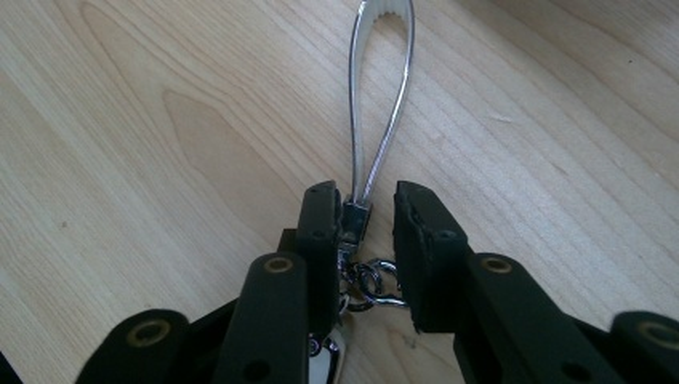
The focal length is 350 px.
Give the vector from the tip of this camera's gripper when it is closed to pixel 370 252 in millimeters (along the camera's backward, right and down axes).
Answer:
(-12, 3, 15)

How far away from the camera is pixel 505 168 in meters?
0.119

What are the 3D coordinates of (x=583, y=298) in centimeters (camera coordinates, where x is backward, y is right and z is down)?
(-11.3, 8.0, 3.5)

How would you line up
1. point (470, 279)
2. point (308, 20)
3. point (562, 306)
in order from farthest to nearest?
point (308, 20), point (562, 306), point (470, 279)

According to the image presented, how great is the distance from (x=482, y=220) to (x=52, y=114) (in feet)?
0.590

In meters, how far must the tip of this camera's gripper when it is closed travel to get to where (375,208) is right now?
0.013

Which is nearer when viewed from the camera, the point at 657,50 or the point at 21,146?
the point at 657,50

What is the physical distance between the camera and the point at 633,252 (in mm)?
111

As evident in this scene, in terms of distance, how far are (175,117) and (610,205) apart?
0.161 meters

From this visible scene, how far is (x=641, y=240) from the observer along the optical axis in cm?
11.1

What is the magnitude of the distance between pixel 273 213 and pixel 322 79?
5.4 centimetres

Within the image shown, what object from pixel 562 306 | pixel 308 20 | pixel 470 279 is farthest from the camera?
pixel 308 20

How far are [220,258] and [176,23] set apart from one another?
0.098 m

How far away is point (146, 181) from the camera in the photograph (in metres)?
0.139

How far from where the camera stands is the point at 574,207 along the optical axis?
0.378 feet

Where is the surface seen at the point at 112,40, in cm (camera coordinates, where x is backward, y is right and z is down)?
(-14.6, -9.6, -6.4)

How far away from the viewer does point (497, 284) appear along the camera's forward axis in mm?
64

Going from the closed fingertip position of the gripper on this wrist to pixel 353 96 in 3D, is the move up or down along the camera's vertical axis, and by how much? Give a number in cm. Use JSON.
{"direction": "up", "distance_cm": 4.1}

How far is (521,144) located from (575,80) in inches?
1.12

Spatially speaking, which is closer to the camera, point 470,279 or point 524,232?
point 470,279

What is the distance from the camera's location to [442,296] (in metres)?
0.075

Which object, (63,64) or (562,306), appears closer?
(562,306)

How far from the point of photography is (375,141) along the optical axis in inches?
4.97

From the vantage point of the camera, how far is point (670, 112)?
4.44 inches

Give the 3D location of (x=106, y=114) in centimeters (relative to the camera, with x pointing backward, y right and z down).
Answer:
(-14.4, -9.7, -3.2)

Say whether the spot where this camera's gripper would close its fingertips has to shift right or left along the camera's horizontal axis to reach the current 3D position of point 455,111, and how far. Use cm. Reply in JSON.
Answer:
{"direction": "right", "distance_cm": 3.3}

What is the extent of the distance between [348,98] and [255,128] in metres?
0.037
